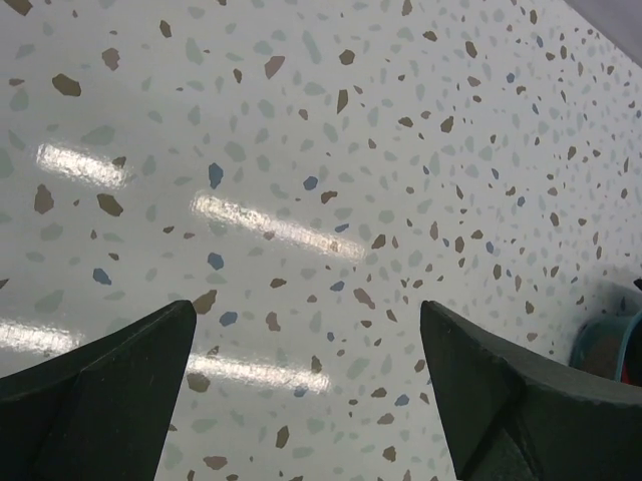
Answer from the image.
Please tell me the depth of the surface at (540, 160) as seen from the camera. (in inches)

20

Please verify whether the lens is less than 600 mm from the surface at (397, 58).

yes

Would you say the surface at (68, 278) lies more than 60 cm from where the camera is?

no

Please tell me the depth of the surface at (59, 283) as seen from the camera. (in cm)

29

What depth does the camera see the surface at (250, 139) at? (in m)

0.35

